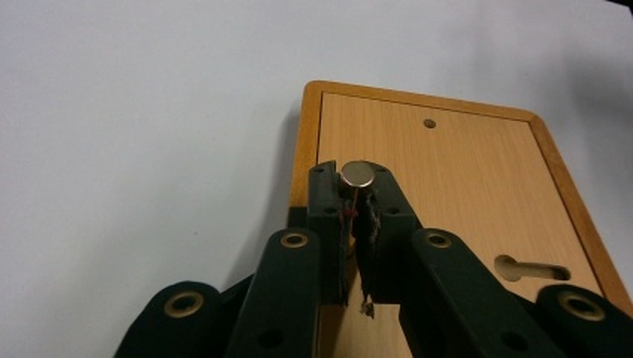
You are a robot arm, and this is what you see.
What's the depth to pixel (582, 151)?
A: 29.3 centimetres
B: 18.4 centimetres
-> B
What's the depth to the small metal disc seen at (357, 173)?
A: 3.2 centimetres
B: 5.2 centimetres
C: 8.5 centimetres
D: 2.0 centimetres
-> C
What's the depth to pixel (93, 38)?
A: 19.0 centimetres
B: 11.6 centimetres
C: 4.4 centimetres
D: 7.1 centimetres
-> A
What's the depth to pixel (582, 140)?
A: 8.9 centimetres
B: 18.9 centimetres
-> B
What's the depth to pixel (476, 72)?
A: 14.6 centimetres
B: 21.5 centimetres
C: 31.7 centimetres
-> B
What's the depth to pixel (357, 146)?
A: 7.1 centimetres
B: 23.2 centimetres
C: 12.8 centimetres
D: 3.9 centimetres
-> C
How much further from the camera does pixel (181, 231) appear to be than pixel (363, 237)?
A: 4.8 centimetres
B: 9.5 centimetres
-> A
